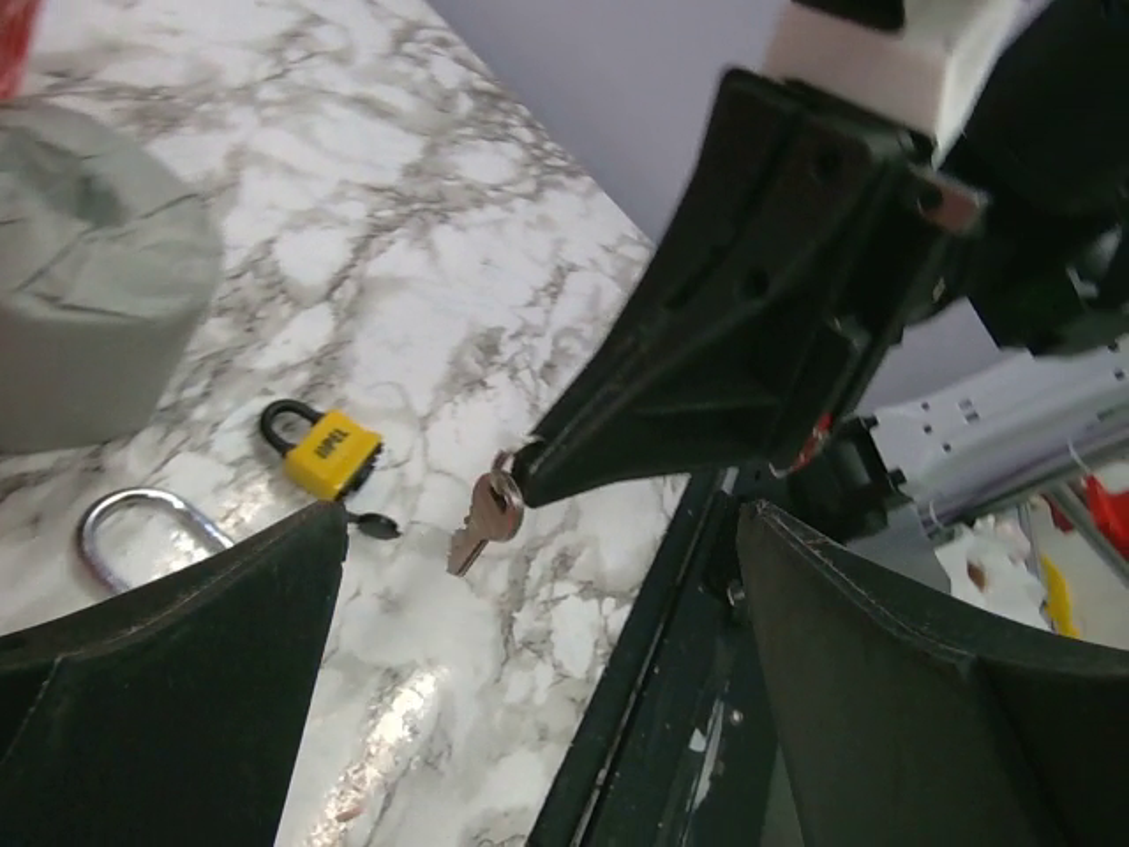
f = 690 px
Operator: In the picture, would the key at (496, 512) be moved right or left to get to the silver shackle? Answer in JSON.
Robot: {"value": "left"}
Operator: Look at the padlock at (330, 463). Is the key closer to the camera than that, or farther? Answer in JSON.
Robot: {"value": "closer"}
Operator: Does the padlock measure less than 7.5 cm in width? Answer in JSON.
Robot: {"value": true}
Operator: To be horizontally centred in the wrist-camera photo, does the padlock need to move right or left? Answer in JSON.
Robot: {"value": "right"}
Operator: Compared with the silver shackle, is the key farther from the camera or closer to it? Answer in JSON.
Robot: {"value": "closer"}
